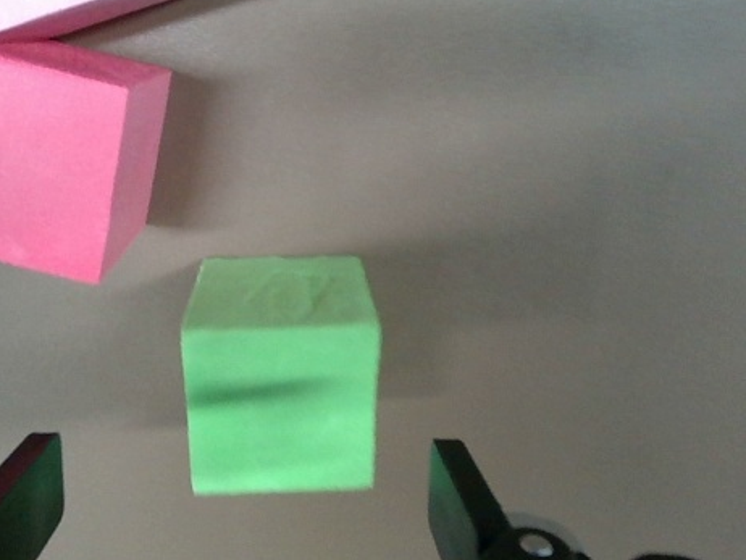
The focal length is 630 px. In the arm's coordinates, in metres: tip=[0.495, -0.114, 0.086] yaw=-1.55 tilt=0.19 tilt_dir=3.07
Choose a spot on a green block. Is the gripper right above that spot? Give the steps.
Green block: at (283, 331)
Where the gripper would land: (254, 407)
Error right in the picture ≈ 0.010 m
Error up in the picture ≈ 0.026 m
Picture right, in the arm's axes = (cos(yaw), sin(yaw)) = (cos(-1.55), sin(-1.55)) = (0.021, -1.000)
Picture up, in the arm's axes = (-sin(yaw), cos(yaw)) = (1.000, 0.021)
Move = error right × picture right + error up × picture up = 0.010 × (0.021, -1.000) + 0.026 × (1.000, 0.021) = (0.026, -0.009) m
Goal = tip + move = (0.495, -0.114) + (0.026, -0.009) = (0.521, -0.123) m
Distance to move = √(0.026² + (-0.009)²) = 0.028 m
Lined up (within 0.02 m)? 0.028 ≥ 0.02, so no
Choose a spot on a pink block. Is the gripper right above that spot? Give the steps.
Pink block: at (31, 137)
Where the gripper would land: (254, 407)
Error right in the picture ≈ -0.058 m
Error up in the picture ≈ 0.084 m
Picture right, in the arm's axes = (cos(yaw), sin(yaw)) = (cos(-1.55), sin(-1.55)) = (0.021, -1.000)
Picture up, in the arm's axes = (-sin(yaw), cos(yaw)) = (1.000, 0.021)
Move = error right × picture right + error up × picture up = -0.058 × (0.021, -1.000) + 0.084 × (1.000, 0.021) = (0.083, 0.060) m
Goal = tip + move = (0.495, -0.114) + (0.083, 0.060) = (0.578, -0.054) m
Distance to move = √(0.083² + 0.060²) = 0.102 m
Lined up (within 0.02 m)? 0.102 ≥ 0.02, so no
